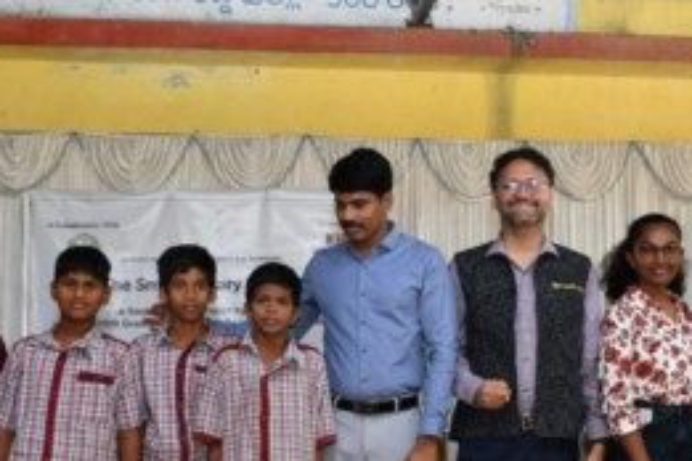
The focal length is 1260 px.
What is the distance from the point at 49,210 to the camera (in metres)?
7.19

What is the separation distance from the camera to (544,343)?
3.75 meters

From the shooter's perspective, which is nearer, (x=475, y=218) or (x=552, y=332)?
(x=552, y=332)

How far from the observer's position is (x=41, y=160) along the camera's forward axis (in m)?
7.20

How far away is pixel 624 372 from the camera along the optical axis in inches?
148

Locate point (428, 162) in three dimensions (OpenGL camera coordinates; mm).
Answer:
(483, 392, -7331)

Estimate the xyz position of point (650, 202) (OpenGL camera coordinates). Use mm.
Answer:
(1823, 166, -7428)

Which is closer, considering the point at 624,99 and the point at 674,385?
the point at 674,385

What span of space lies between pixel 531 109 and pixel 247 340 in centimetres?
425

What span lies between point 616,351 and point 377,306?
0.74 meters

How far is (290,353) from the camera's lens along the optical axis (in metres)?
3.73

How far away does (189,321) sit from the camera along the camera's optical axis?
3.79 metres

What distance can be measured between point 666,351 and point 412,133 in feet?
12.8

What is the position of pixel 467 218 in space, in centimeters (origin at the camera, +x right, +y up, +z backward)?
(72, 7, -733)

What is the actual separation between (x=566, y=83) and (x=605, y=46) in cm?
32

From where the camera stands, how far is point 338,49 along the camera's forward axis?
743 cm

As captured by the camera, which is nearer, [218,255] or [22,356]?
[22,356]

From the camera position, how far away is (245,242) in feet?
23.7

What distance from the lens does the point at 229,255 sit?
284 inches

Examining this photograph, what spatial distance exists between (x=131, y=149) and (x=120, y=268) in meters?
0.68

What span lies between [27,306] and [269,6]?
2.23 meters
